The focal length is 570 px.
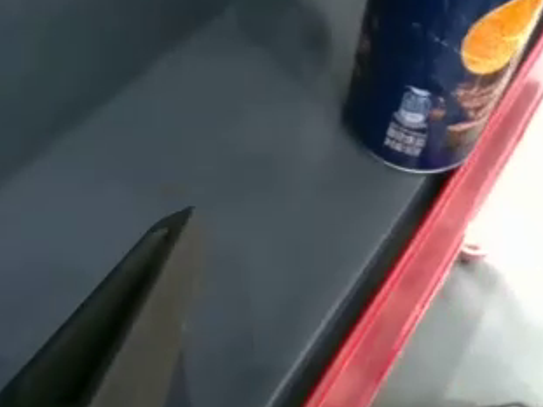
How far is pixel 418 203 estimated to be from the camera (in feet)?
0.82

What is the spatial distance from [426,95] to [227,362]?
125 mm

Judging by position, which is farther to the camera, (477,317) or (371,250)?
(477,317)

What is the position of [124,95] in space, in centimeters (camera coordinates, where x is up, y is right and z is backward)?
(4.7, -6.3, -27.8)

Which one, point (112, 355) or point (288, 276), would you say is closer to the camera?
point (112, 355)

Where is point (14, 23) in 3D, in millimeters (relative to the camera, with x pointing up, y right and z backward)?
(83, -117, -303)

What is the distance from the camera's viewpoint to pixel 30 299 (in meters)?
0.22

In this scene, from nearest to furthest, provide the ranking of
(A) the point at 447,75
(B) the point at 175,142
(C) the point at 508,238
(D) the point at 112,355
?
(D) the point at 112,355, (A) the point at 447,75, (B) the point at 175,142, (C) the point at 508,238

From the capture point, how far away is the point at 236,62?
0.29 m

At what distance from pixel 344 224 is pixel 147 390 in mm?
153

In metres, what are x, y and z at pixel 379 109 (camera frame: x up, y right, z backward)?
(0.040, 0.046, -0.242)

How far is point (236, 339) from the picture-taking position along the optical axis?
0.688ft

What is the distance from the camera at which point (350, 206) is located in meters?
0.24

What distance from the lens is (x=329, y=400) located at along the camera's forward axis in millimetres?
204

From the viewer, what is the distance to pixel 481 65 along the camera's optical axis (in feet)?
0.67

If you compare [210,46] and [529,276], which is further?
[529,276]

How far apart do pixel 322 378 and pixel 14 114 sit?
17.2cm

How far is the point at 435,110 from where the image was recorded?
22.7 centimetres

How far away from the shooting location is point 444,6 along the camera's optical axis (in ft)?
0.62

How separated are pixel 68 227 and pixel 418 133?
0.14 metres

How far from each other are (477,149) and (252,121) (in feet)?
0.36

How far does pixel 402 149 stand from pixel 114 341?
0.604ft

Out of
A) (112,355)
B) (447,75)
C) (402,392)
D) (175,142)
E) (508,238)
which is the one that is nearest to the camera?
(112,355)
